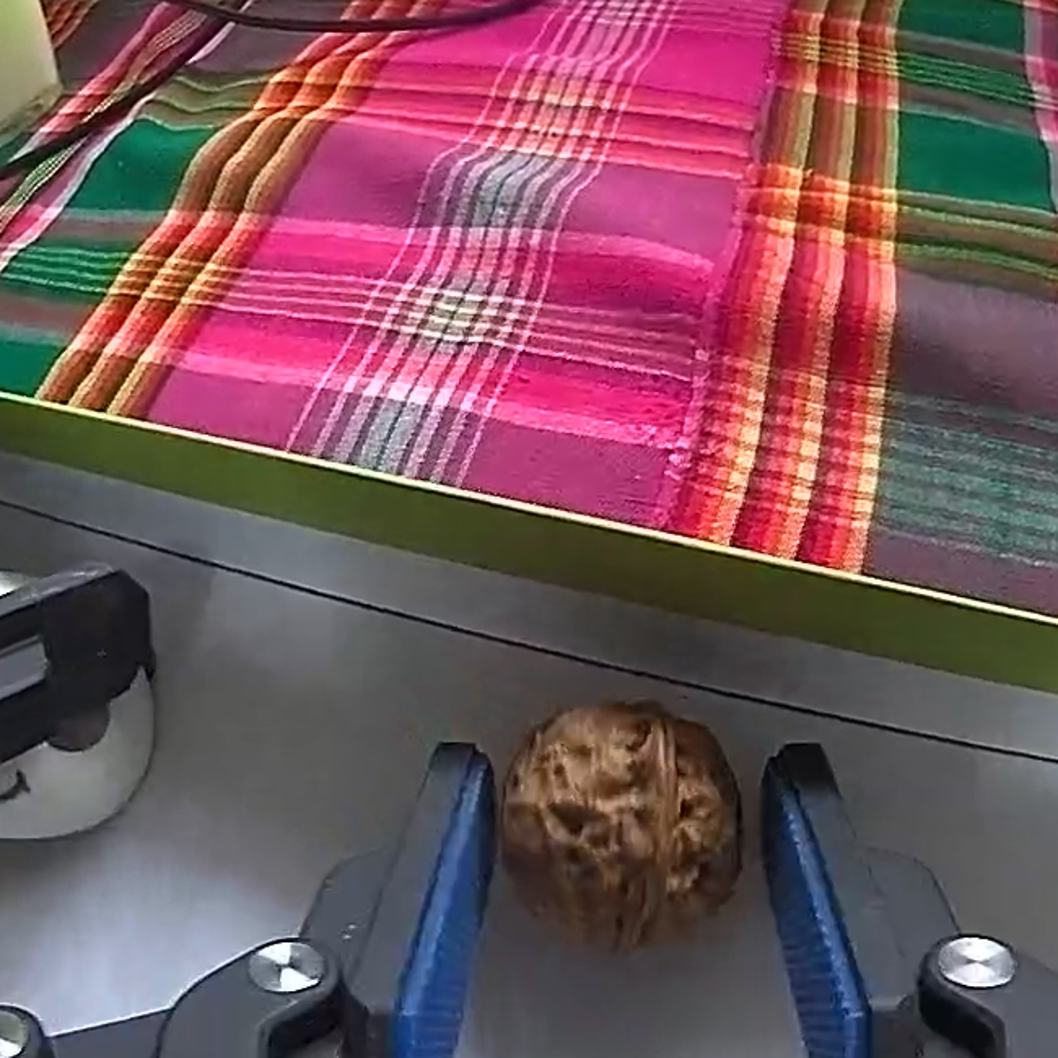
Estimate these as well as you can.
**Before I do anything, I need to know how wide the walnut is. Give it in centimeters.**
2.8 cm

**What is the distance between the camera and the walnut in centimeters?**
10.5 cm

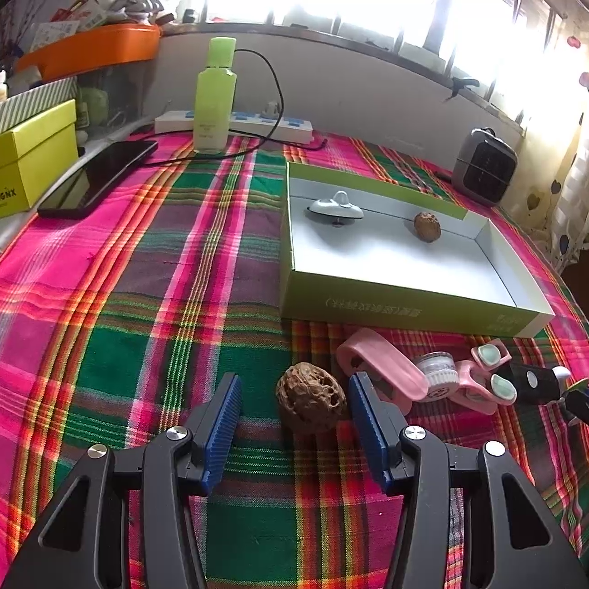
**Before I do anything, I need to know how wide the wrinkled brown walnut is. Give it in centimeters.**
2.7 cm

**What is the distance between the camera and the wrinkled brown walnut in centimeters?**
10.4 cm

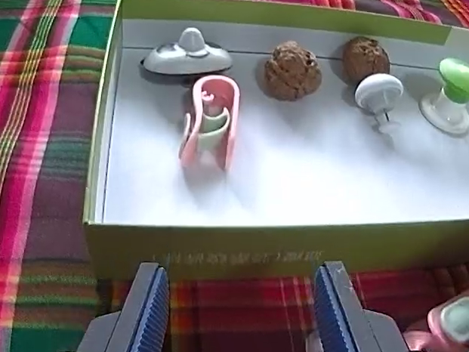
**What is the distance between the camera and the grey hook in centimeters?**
21.8 cm

